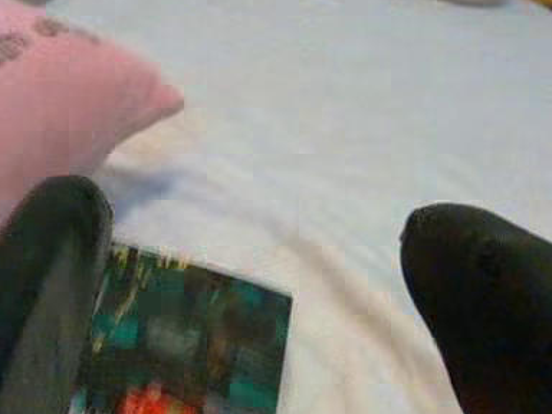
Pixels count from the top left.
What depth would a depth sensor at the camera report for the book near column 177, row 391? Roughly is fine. roughly 284 mm
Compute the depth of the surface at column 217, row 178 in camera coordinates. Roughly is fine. roughly 450 mm
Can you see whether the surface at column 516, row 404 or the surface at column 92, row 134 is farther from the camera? the surface at column 92, row 134
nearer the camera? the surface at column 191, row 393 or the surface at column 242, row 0 the surface at column 191, row 393
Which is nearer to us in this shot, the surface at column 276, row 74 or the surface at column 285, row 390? the surface at column 285, row 390
